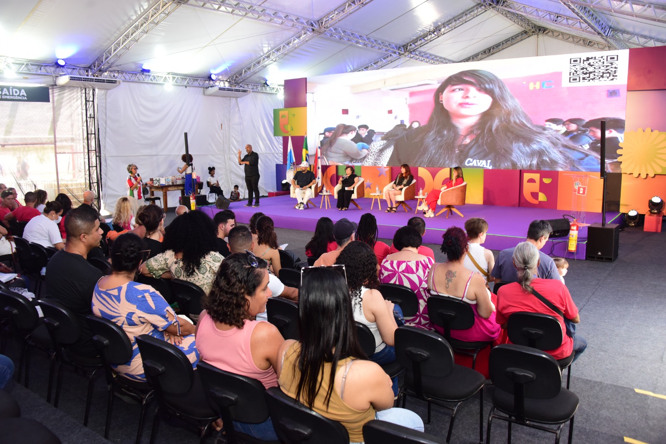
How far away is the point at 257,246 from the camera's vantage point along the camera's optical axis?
4395mm

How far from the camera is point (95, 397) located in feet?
10.9

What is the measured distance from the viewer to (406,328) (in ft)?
8.28

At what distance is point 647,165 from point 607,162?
62cm

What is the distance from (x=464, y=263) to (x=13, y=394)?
11.6ft

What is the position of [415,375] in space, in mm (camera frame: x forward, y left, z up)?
(2592, -431, -802)

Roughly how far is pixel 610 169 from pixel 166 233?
8.30m

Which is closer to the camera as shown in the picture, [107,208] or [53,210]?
[53,210]

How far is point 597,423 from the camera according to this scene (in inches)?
115

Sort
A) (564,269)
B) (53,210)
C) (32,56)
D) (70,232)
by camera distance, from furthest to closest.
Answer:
(32,56), (53,210), (564,269), (70,232)

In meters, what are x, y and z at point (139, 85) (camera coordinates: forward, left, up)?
(12.48, 4.89, 3.44)

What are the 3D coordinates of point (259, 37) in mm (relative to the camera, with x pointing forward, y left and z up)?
(12023, 1776, 4477)

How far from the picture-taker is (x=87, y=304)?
10.2 ft

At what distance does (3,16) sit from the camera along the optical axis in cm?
827

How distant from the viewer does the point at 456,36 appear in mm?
15180

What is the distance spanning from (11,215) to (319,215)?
5.20 m

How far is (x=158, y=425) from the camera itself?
281 centimetres

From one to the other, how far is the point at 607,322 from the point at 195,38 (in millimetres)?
10067

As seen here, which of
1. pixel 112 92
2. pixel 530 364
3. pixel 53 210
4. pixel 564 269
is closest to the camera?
pixel 530 364

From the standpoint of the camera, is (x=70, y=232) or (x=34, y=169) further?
(x=34, y=169)

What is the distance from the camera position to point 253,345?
2109 millimetres

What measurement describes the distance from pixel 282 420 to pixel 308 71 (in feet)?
45.4

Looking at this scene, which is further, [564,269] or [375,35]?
[375,35]
